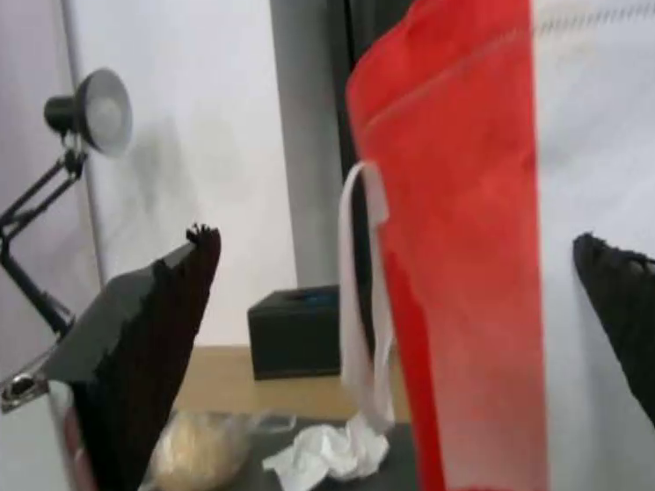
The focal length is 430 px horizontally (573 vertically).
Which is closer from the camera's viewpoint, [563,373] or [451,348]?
[563,373]

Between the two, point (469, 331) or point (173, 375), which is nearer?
point (173, 375)

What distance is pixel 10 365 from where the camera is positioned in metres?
1.242

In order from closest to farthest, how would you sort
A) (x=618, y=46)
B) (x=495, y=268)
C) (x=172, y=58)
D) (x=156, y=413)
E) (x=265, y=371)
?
(x=156, y=413) < (x=618, y=46) < (x=495, y=268) < (x=265, y=371) < (x=172, y=58)

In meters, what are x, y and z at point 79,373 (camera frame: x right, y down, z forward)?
(-0.041, 0.016, 0.075)

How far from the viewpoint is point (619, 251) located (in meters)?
0.101

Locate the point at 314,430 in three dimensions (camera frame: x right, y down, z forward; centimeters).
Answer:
(-1.5, 16.7, 51.6)

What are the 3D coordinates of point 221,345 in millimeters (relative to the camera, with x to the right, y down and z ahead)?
(-231, 167, 969)

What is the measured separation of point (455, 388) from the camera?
0.164 m

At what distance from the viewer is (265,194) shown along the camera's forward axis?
91.2cm

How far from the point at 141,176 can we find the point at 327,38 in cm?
51.3

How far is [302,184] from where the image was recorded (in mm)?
943

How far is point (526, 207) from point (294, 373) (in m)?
0.635

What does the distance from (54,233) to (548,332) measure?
49.15 inches

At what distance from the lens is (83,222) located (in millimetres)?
1091

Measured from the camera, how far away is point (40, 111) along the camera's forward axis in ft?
3.627

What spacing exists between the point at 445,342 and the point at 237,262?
828mm

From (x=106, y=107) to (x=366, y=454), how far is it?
0.712 metres

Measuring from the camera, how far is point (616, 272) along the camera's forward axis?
9.8cm

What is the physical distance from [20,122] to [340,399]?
3.313 feet

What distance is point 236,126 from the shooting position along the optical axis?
0.922 metres

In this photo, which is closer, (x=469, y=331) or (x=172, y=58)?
(x=469, y=331)

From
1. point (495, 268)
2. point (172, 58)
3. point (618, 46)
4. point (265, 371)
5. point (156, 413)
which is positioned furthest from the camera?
point (172, 58)
